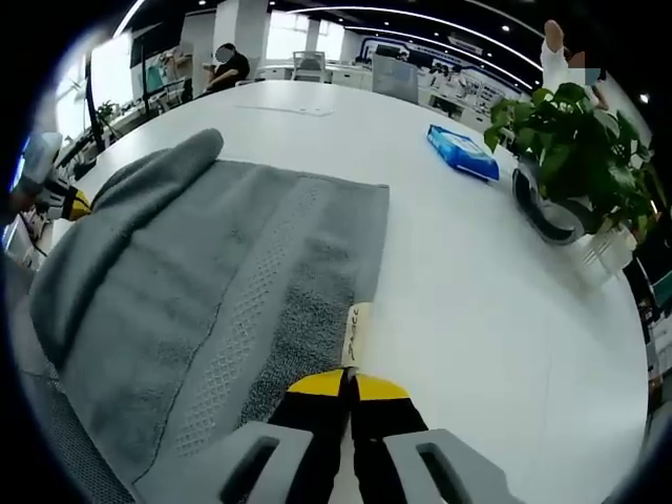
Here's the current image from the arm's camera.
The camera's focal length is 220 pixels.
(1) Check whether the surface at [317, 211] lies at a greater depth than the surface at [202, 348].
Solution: yes
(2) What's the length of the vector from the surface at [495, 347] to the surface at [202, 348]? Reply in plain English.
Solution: Straight line: 0.206m.
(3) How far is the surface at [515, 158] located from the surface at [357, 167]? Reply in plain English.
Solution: Straight line: 0.806m.
